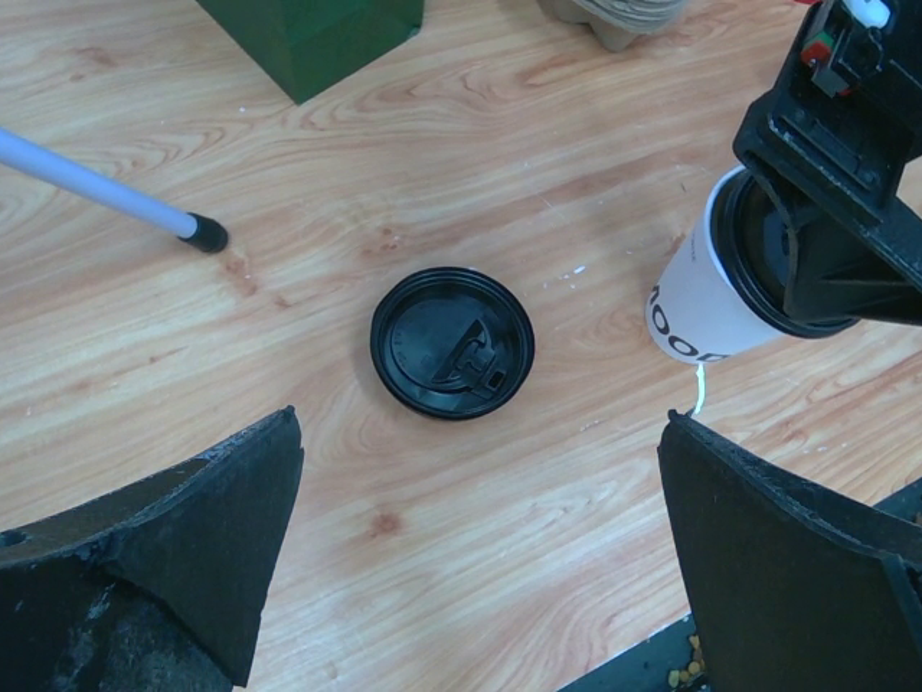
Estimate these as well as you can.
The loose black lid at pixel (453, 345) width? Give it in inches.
3.6 in.
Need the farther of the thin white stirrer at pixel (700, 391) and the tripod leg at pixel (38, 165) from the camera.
The thin white stirrer.
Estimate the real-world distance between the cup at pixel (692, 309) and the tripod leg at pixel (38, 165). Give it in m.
0.314 m.
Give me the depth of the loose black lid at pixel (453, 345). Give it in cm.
36.2 cm.
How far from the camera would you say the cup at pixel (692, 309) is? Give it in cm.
34.0 cm.
